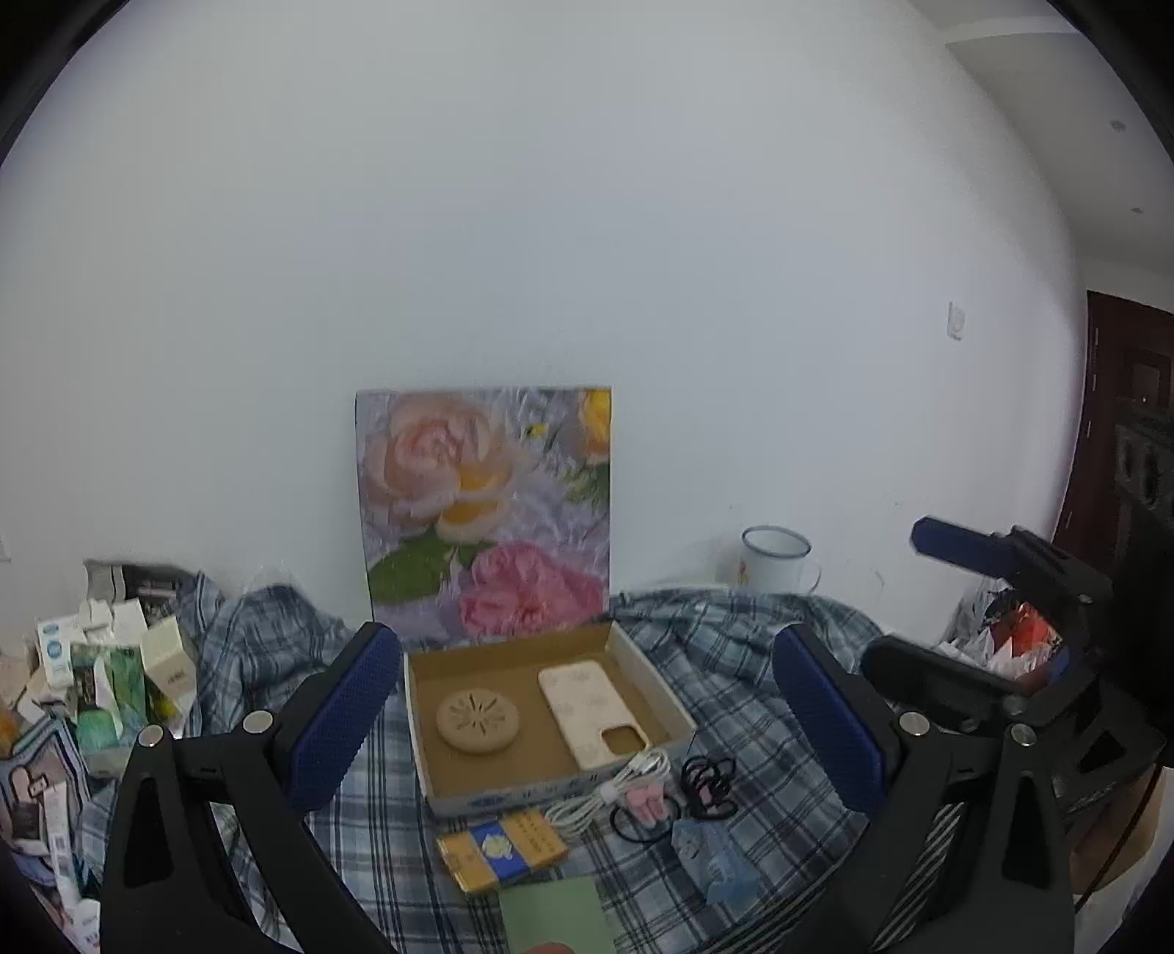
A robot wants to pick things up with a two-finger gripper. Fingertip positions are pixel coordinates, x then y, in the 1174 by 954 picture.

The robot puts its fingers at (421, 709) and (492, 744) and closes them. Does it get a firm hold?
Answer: No

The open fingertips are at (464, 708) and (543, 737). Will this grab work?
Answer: No

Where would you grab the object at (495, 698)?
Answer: [[432, 729], [525, 719]]

